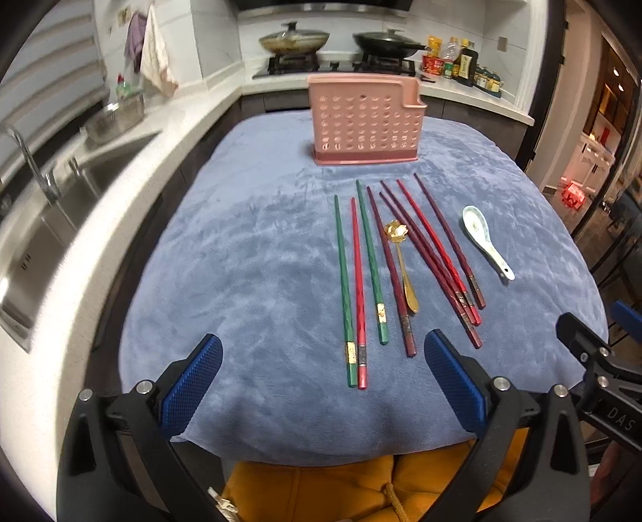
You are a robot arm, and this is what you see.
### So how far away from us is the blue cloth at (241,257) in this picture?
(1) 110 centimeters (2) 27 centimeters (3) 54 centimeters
2

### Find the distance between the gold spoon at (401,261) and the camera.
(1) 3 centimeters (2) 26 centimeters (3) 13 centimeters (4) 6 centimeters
2

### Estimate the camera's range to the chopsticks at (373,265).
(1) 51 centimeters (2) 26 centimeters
2

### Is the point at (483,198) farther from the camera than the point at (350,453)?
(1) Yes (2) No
1

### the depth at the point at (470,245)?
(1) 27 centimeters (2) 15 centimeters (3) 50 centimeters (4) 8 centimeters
1

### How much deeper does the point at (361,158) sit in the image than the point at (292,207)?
6 centimeters

